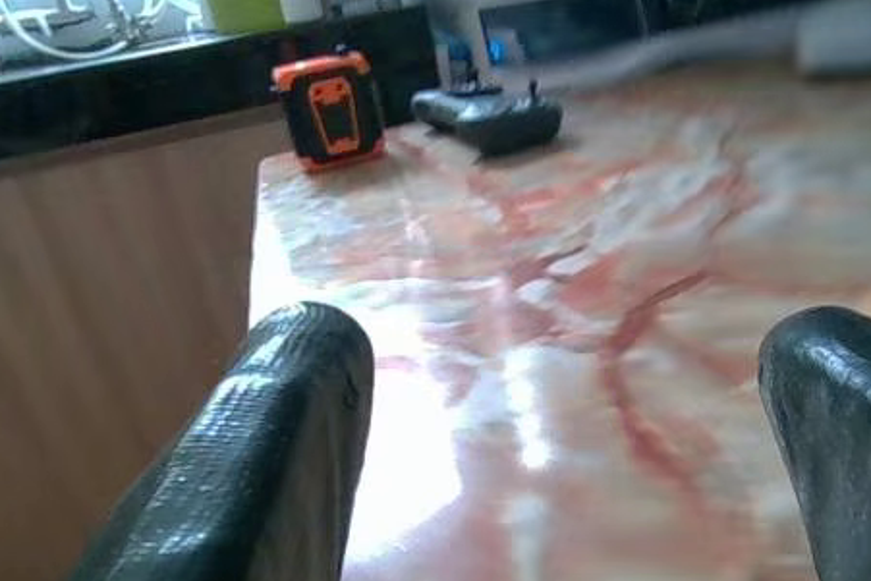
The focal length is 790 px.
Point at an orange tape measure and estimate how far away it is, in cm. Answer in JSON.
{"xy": [321, 107], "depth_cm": 63.5}
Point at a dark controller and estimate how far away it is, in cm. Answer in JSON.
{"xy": [495, 118], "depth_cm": 61.0}
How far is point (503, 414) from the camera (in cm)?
27.2
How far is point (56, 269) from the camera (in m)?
1.127
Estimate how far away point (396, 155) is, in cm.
65.3
